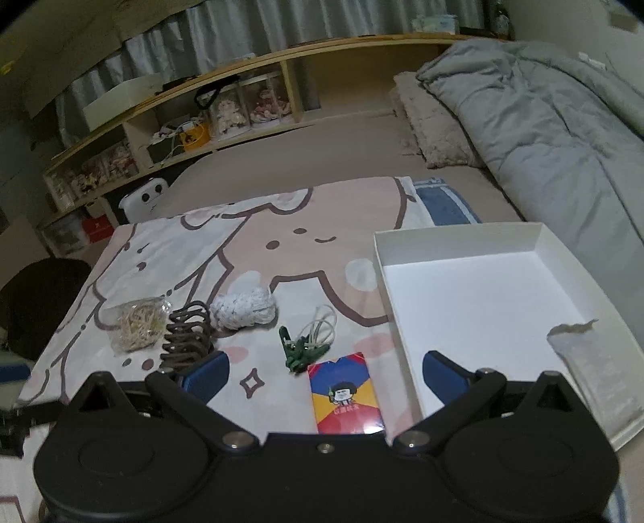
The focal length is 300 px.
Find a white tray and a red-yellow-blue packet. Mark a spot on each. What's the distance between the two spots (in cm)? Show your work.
White tray: pixel (479, 295), depth ≈ 33.2 cm
Red-yellow-blue packet: pixel (345, 405), depth ≈ 25.6 cm
Offset in the image plane ≈ 19.3 cm
Depth offset = 33.2 - 25.6 = 7.6 cm
Straight-line distance = √(offset in the image plane² + depth offset²) = √(19.3² + 7.6²) = 20.7 cm
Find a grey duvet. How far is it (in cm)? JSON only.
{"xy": [555, 128], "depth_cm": 40.4}
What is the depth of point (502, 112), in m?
0.465
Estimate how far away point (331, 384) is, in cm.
27.6
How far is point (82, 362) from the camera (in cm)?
33.9
